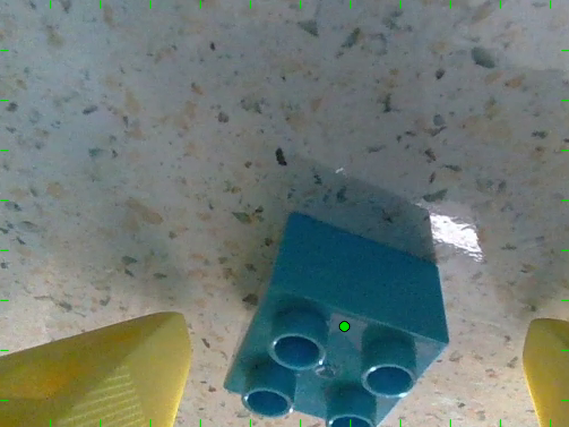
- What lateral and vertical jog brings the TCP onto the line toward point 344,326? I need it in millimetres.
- Roughly 2 mm to the left and 18 mm up.
